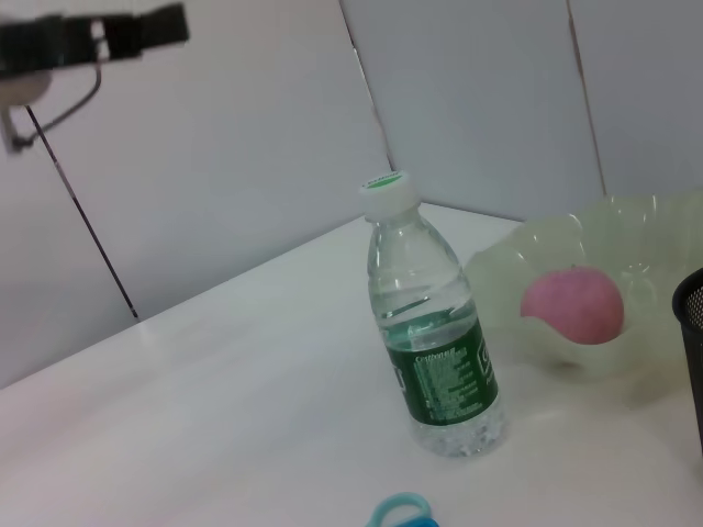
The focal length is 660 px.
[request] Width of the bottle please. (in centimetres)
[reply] 5.8 cm
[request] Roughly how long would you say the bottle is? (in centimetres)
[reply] 18.0 cm
